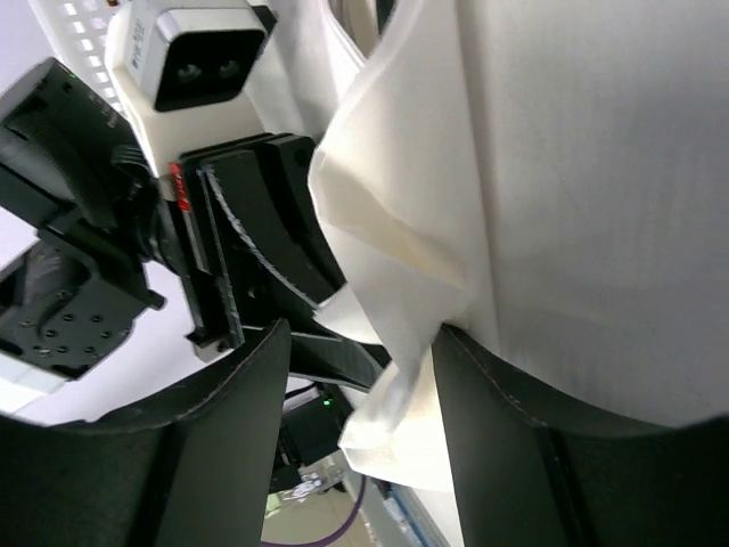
Prompt: Pixel (635, 266) is how far from pixel (660, 441), in centimeters? Round it.
Response: I'd say 6 centimeters.

Prompt: Pixel (408, 98) is how far from pixel (598, 25), in centimeters? Round it.
Response: I'd say 4 centimeters.

Prompt: Pixel (437, 124) is how far from pixel (522, 464), in centimeters? Round it.
Response: I'd say 8 centimeters.

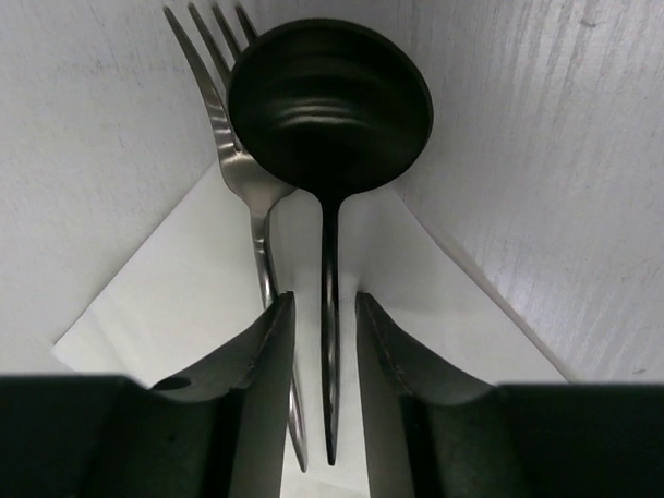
Prompt: Pixel (401, 361) is how far from pixel (583, 168), in centimeters? Round it.
Response: I'd say 7 centimeters.

Prompt: Pixel (560, 276) is how far from pixel (596, 178), in centimeters? Round it.
Response: I'd say 3 centimeters.

Prompt: Pixel (8, 196) is how far from pixel (468, 347), in centimeters? Round it.
Response: I'd say 19 centimeters.

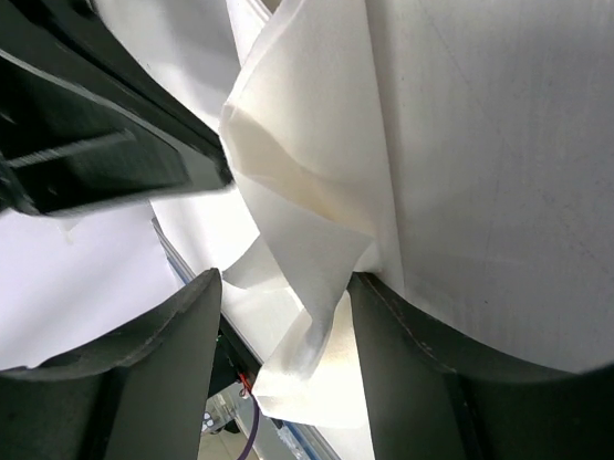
Prompt: Pixel (544, 351) is how far from pixel (222, 157), in centimeters? Round it.
Response: I'd say 11 centimeters.

Prompt: Pixel (541, 301) is how far from pixel (378, 349), in centimeters? Round it.
Response: I'd say 4 centimeters.

Prompt: Pixel (157, 345) is how far from pixel (496, 113), in centimeters? Round it.
Response: I'd say 9 centimeters.

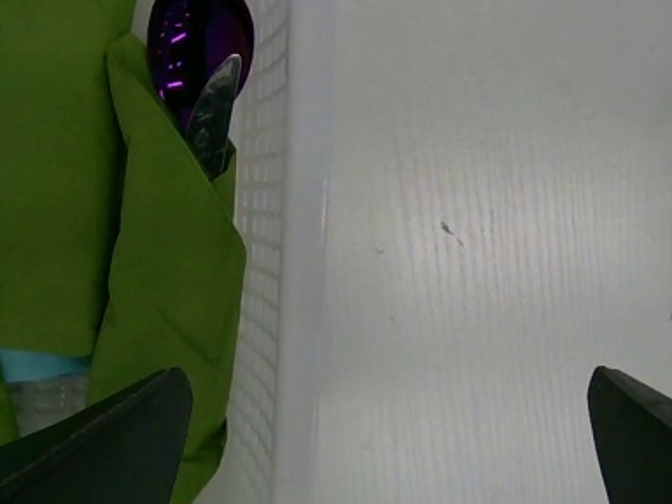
Prompt: Pixel (553, 273) is how far from pixel (532, 25), in centimeters? Round it.
Response: I'd say 12 centimeters.

Prompt: Pixel (16, 273) is how far from pixel (191, 132), in centimeters? Round it.
Response: I'd say 8 centimeters.

Prompt: Pixel (559, 137) is how far from pixel (79, 121), in centimeters? Round it.
Response: I'd say 21 centimeters.

